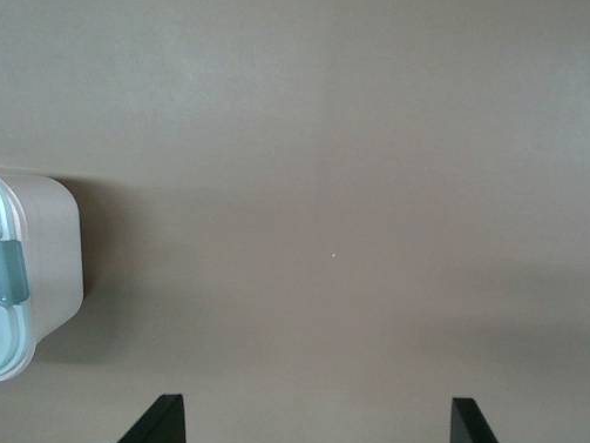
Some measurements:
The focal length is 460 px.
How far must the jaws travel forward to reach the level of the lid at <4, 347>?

28.1 cm

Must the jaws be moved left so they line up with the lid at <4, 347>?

Yes

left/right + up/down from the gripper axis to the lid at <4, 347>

Left: 33.5 cm, down: 7.6 cm

